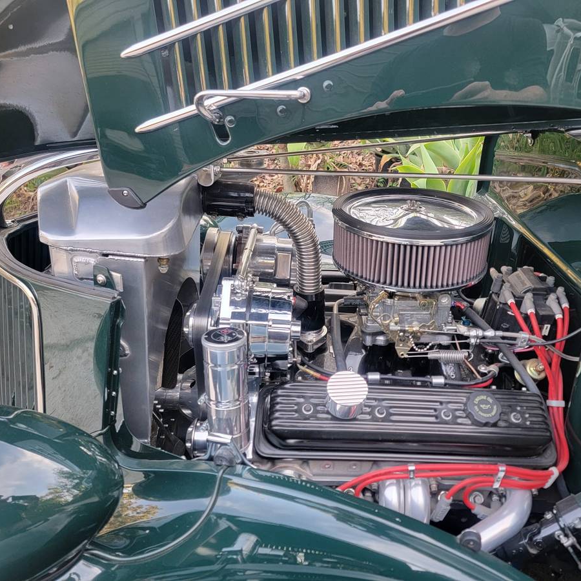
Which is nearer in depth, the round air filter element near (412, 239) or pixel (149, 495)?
pixel (149, 495)
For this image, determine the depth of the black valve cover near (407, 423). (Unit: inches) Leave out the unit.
50.5
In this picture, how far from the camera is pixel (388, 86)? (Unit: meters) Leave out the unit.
1.057
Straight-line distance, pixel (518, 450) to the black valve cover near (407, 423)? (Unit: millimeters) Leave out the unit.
194
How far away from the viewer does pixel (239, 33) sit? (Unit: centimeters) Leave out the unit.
104.8
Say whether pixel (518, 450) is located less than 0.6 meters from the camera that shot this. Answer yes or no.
no
